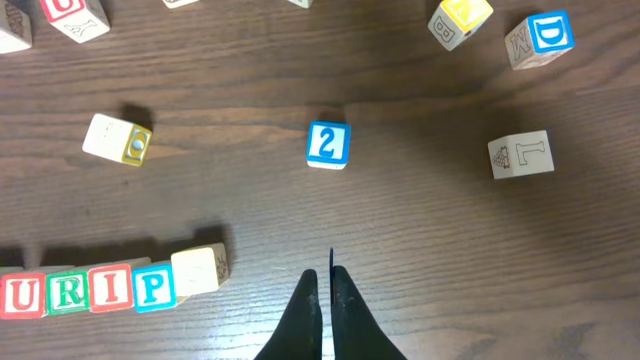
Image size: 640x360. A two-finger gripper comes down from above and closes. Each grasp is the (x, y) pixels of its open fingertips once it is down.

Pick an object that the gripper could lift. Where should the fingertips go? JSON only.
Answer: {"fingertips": [[81, 137], [169, 153]]}

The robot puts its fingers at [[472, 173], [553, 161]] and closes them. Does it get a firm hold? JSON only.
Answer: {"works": true}

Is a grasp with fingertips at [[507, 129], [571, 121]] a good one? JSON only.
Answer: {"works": false, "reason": "finger_hits_object"}

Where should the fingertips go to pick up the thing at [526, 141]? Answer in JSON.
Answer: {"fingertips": [[464, 156], [556, 157]]}

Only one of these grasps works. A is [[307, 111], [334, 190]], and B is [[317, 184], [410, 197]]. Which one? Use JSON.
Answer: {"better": "A", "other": "slips"}

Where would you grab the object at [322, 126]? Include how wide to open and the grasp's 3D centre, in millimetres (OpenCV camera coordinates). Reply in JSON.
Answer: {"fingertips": [[294, 146], [360, 150]], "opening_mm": 52, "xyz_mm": [8, -24, 256]}

